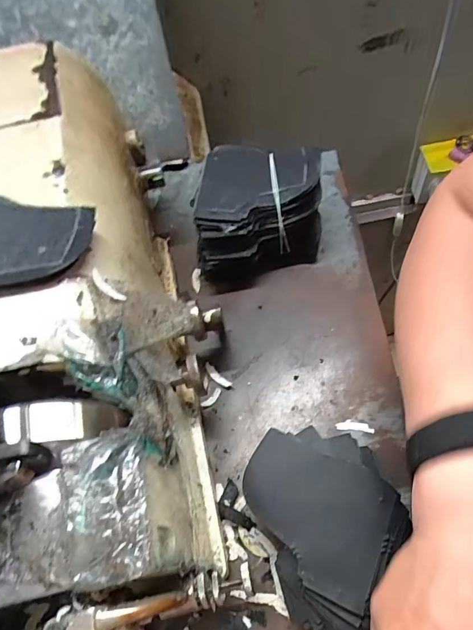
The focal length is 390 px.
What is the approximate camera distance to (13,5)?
54.0 cm

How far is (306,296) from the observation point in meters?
0.42

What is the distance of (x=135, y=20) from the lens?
1.772 feet

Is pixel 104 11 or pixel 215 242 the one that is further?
pixel 104 11

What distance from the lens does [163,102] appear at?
55.3 cm

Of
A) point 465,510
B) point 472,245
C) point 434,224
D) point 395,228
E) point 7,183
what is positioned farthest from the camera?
point 395,228

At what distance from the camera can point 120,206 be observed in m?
0.37

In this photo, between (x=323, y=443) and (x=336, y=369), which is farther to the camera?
(x=336, y=369)

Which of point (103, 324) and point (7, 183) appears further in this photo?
point (7, 183)

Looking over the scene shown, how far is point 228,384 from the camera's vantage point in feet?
1.23

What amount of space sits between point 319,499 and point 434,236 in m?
0.19

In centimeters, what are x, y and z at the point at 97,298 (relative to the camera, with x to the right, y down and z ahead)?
(-8.5, -0.3, 28.0)

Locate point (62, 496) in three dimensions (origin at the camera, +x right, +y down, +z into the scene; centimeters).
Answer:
(-8.8, 9.5, 19.7)

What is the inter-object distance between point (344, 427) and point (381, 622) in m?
0.19

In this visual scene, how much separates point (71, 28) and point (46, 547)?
53.4 cm

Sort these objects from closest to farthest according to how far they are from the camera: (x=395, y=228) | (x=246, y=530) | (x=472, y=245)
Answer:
(x=472, y=245)
(x=246, y=530)
(x=395, y=228)

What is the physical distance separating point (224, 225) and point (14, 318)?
205 mm

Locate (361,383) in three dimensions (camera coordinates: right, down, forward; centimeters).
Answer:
(12.0, 6.8, 35.7)

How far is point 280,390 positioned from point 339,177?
28.1cm

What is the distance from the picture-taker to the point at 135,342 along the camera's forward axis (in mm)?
271

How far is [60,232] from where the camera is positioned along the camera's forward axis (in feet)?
0.98

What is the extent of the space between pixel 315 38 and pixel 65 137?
16.55 inches

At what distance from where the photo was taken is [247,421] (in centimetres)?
35.2
